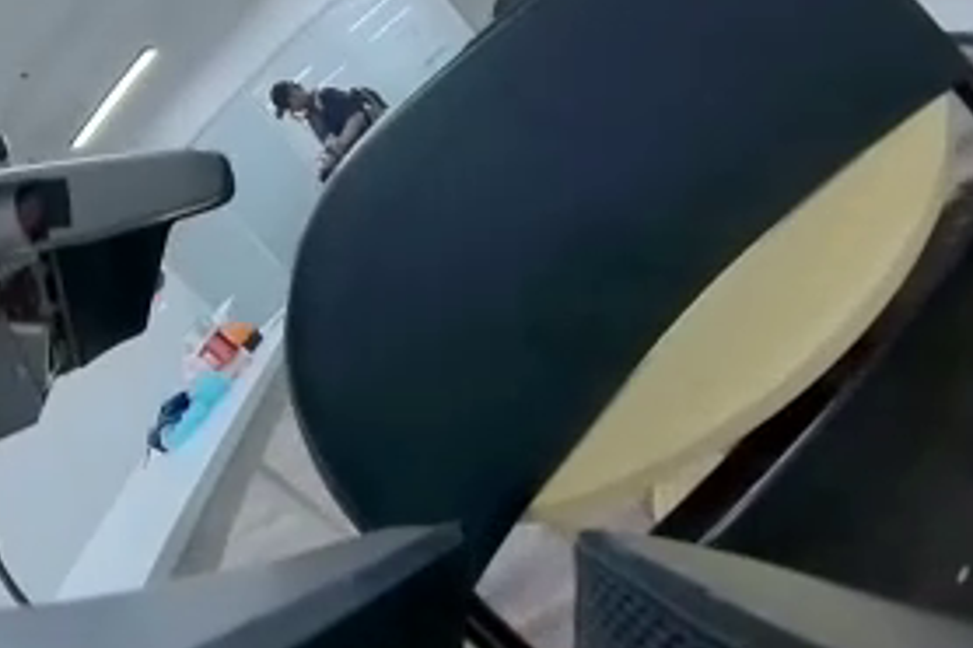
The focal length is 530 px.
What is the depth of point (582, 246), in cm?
26.6
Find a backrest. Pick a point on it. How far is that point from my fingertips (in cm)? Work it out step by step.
Where the fingertips would meet: at (494, 515), depth ≈ 10.7 cm
Backrest: at (582, 169), depth ≈ 26.5 cm
Forward = object depth - fingertip depth = 26.5 - 10.7 = 15.8 cm
Right of the fingertips ≈ 3.5 cm
Down from the fingertips ≈ -10.3 cm
Total distance = √(forward² + right² + down²) = √(15.8² + 3.5² + (-10.3)²) = 19.2 cm
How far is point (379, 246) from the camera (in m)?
0.25
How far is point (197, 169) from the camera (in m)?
0.20
